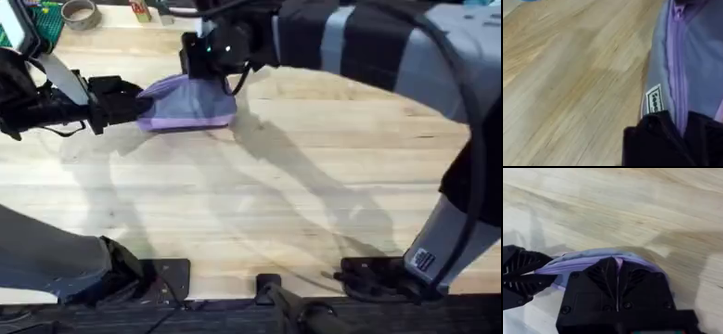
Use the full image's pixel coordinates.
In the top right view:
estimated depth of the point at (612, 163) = 25 cm
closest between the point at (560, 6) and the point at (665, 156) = The point at (665, 156)
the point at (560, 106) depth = 29 cm
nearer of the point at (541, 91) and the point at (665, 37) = The point at (665, 37)
